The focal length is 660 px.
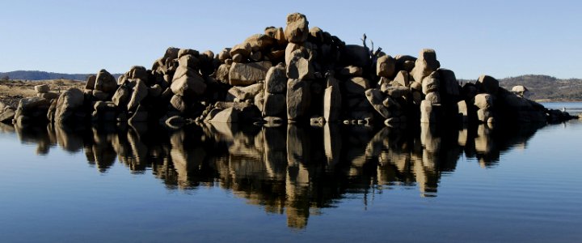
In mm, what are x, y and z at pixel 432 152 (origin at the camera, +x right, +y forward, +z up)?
(6220, 28938, -1372)

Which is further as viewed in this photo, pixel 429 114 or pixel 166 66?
pixel 166 66

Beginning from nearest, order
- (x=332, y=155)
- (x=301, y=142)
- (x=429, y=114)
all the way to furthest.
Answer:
(x=332, y=155), (x=301, y=142), (x=429, y=114)

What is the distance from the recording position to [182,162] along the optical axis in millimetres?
25125

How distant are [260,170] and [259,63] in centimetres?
3764

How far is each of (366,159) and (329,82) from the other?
29842 mm

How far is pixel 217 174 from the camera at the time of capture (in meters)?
21.4

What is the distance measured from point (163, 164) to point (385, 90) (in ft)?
110

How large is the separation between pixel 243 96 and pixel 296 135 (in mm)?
19627

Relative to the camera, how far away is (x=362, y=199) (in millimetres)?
16391

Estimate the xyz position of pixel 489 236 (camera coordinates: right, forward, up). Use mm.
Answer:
(3728, 12328, -2164)

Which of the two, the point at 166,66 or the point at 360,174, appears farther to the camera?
the point at 166,66

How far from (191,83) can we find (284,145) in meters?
27.9

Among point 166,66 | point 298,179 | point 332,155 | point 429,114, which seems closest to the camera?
point 298,179

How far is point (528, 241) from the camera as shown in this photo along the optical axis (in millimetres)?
11953

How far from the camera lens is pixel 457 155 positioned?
2792 centimetres

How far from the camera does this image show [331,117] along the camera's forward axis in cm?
5459

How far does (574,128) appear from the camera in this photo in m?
50.8

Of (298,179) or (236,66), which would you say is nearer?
(298,179)

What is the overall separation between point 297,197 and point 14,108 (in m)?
56.0

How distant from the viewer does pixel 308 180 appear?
782 inches

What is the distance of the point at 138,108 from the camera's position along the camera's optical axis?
194 ft
